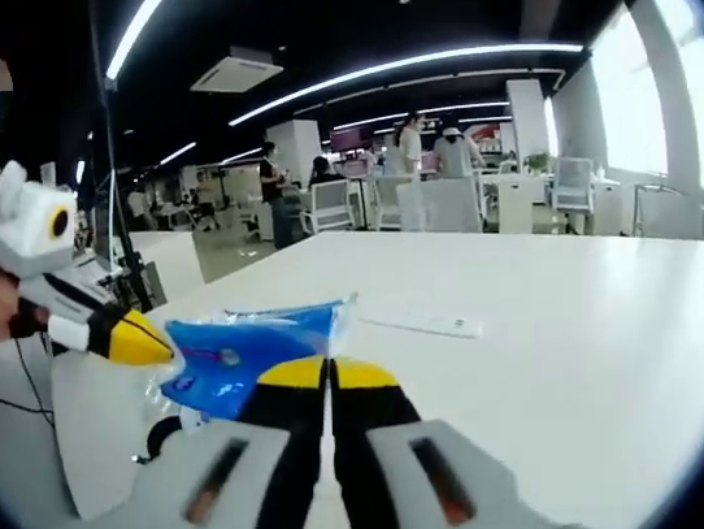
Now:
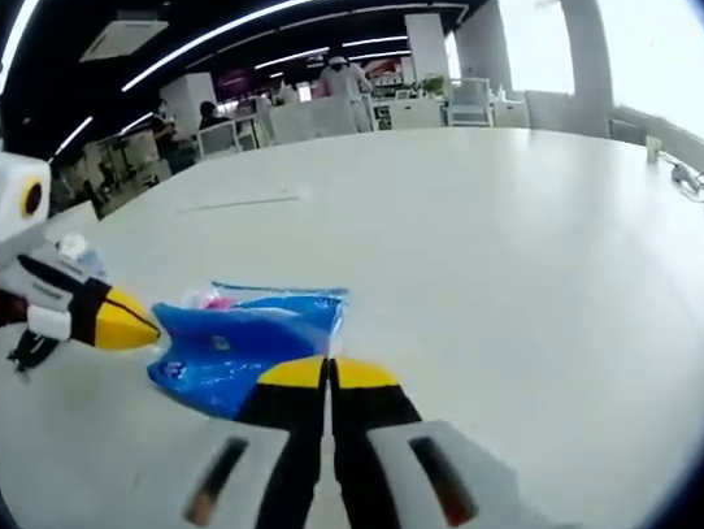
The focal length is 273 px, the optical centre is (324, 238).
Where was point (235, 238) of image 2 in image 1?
[430, 383]
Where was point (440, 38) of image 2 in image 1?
[540, 105]
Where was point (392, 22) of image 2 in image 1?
[494, 86]
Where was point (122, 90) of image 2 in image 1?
[230, 124]
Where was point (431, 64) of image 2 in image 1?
[532, 133]
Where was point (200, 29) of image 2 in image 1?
[312, 79]
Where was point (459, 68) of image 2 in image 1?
[557, 137]
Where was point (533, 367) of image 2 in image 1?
out of view
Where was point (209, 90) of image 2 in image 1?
[315, 138]
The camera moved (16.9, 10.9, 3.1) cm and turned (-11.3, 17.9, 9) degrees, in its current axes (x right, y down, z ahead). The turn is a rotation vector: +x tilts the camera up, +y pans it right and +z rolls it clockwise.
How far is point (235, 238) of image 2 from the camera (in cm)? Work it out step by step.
Same point in image 1: (430, 383)
Lens distortion: too large to triangulate
Depth: about 33.3 cm
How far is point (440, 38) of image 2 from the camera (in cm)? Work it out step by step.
Same point in image 1: (540, 105)
Lens distortion: too large to triangulate
Depth: about 377.4 cm
